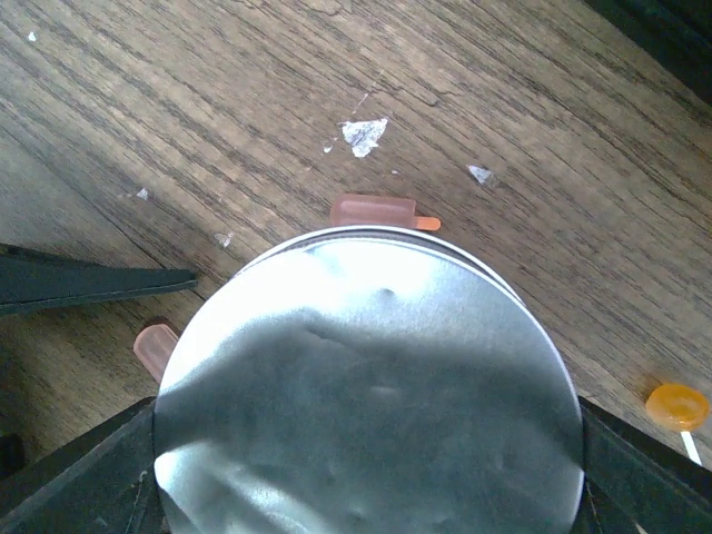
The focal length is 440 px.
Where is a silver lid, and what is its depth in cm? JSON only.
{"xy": [367, 389], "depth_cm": 7.8}
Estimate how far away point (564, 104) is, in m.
0.14
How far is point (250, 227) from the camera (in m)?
0.15
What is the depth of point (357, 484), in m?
0.08
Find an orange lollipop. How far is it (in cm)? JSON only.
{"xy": [676, 406], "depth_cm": 13.4}
